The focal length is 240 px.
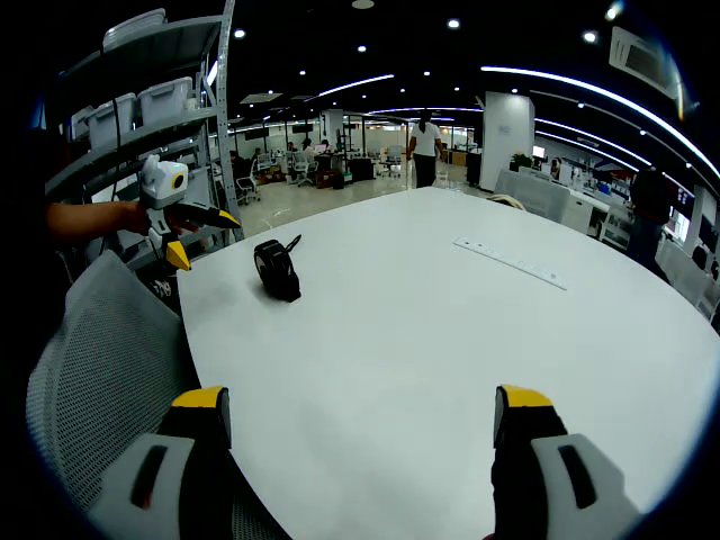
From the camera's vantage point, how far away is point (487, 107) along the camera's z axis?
3.91 meters

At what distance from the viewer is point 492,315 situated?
0.33 metres

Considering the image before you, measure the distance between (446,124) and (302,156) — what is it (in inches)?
159.27

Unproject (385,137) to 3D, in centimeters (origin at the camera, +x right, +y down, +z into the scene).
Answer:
(58.0, -382.6, 565.1)

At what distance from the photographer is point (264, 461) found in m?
0.16

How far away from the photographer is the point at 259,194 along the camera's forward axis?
4.66 metres

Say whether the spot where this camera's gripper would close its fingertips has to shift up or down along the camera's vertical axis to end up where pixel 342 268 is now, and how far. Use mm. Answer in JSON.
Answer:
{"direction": "up", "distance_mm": 81}

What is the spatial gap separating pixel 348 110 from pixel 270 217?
468.2 cm

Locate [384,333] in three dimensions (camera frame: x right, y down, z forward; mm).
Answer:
(27, 74, 312)

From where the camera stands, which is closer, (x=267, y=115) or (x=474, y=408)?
(x=474, y=408)

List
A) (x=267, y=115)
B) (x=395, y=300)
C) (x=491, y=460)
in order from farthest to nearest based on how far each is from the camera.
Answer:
(x=267, y=115) > (x=395, y=300) > (x=491, y=460)

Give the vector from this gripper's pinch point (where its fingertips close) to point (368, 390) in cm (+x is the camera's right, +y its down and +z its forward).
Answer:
(0.1, 6.0, 11.3)

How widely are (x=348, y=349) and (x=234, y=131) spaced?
22.680 feet

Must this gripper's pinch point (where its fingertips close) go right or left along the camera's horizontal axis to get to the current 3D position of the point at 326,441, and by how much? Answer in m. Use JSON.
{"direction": "left", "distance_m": 0.039}

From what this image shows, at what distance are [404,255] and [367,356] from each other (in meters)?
0.27

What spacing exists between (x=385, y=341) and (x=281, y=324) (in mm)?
151

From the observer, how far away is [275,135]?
5351 mm

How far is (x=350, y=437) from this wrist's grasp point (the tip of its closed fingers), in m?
0.11

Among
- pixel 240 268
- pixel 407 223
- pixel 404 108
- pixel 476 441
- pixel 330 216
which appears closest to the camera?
pixel 476 441

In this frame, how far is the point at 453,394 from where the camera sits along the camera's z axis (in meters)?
0.23

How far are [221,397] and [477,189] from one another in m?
5.66

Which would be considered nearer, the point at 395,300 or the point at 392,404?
the point at 392,404

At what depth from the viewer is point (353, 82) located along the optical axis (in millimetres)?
4099

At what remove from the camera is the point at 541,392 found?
0.20 m

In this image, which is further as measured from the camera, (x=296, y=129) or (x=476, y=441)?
(x=296, y=129)

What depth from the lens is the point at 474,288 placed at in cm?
39.2

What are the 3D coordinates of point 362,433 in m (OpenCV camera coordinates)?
(-0.001, 0.150, 0.195)
